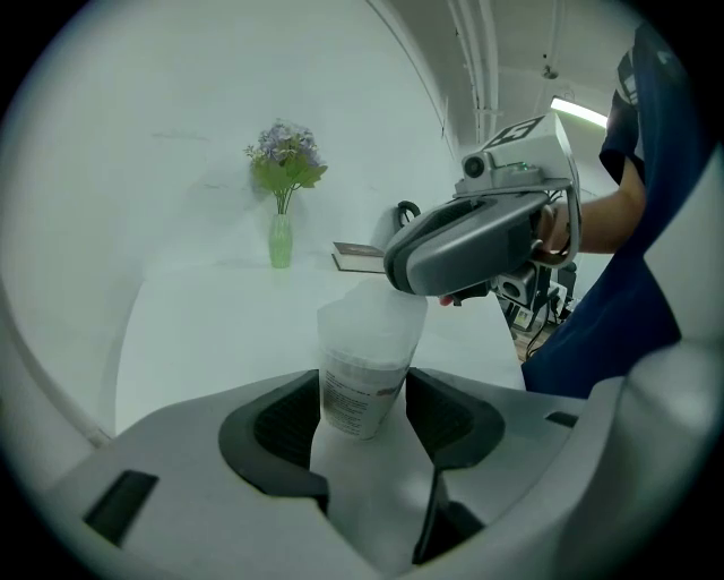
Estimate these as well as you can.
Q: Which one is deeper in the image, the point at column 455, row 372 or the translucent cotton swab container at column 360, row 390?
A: The point at column 455, row 372
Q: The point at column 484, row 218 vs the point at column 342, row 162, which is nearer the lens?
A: The point at column 484, row 218
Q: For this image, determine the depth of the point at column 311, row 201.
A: About 555 millimeters
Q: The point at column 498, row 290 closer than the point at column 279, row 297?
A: Yes
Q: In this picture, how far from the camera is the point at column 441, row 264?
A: About 70 millimeters
